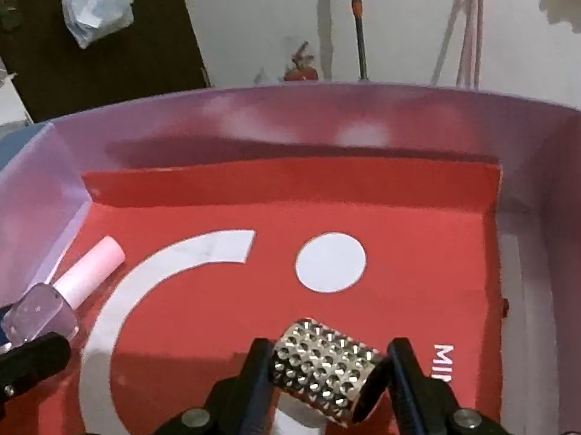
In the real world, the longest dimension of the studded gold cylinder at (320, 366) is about 3.6 cm.
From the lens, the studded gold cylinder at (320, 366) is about 10.3 cm away.
